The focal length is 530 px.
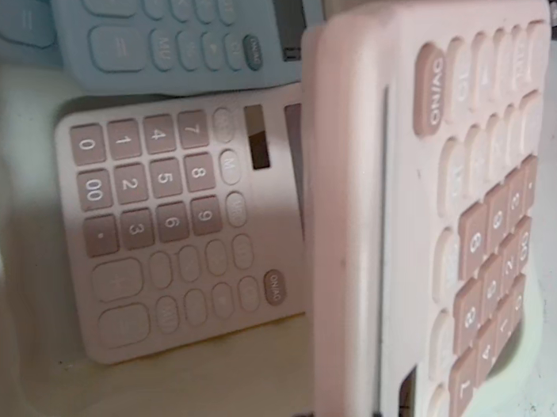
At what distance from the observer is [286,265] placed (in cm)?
29.8

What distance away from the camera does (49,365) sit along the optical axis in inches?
10.82

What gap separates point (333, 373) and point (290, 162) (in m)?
0.220

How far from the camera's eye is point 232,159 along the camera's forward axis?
0.953 ft

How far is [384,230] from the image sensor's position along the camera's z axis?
0.081 metres

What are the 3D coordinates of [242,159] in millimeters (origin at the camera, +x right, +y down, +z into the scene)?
(-18, -26, 293)

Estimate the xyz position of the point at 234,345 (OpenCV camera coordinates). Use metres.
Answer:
(-0.021, 0.065, 0.290)

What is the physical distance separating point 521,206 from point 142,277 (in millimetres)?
191

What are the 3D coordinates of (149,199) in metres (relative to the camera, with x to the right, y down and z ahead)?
(-0.064, -0.006, 0.284)

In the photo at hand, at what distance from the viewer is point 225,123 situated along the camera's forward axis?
0.950ft

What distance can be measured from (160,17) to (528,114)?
0.161 m

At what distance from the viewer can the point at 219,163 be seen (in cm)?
29.0

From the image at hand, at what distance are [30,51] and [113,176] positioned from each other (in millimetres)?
79

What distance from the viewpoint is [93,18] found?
0.216 meters

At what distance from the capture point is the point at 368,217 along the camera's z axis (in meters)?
0.077

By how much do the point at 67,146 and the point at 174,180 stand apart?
0.175 feet

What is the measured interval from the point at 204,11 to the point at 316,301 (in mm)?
202

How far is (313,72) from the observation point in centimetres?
7.6
